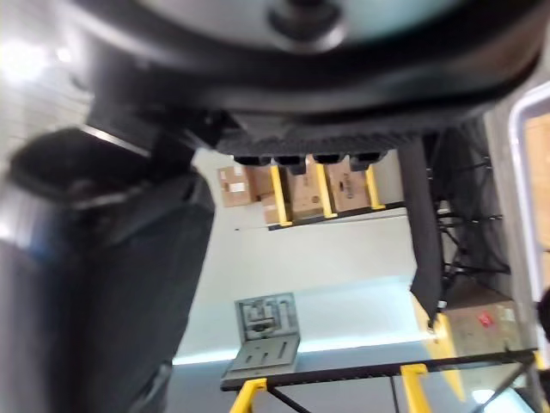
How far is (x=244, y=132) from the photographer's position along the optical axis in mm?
62

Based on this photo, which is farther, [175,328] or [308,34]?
[175,328]

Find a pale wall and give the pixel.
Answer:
[326, 258]

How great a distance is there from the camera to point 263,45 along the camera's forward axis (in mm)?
42

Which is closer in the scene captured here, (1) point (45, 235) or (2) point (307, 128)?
(1) point (45, 235)

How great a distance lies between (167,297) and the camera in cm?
6.0

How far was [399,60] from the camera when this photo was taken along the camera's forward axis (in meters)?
0.04

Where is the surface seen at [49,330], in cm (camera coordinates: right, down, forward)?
(-3.7, 1.9, 4.2)

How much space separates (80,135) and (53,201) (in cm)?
1.5

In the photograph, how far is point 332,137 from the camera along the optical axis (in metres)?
0.07

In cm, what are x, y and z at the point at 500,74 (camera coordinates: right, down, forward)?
(4.0, -2.5, 4.6)

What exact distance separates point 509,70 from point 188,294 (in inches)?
3.32

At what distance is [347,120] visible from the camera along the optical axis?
0.182ft

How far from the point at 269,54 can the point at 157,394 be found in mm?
85

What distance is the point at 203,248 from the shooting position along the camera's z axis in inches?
2.72

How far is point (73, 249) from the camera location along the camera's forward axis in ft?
0.13

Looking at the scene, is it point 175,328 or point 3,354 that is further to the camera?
point 175,328
